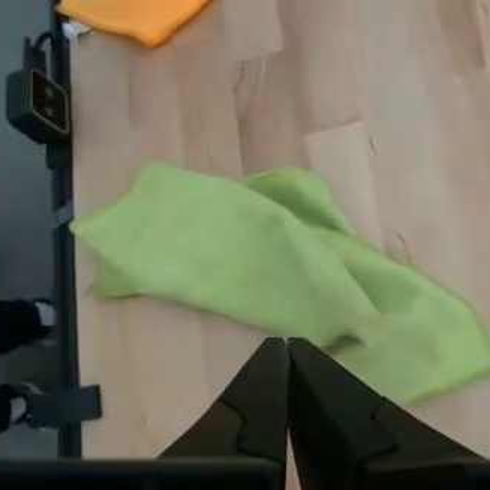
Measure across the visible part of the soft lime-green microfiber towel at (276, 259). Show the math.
Physical size ≈ 27.4 cm
Opposite edges: (117, 202), (487, 334)
Size in the image = √((487 - 117)² + (334 - 202)²) = 393 px
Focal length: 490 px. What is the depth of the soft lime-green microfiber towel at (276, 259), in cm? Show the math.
Depth = focal length × physical size / size in the image = 490 × 27.4 / 393 = 34.2 cm
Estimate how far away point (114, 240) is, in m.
0.356
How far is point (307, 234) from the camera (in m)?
0.307
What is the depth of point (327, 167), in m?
0.359
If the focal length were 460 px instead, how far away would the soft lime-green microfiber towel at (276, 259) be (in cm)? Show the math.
Depth = focal length × physical size / size in the image = 460 × 27.4 / 393 = 32.1 cm
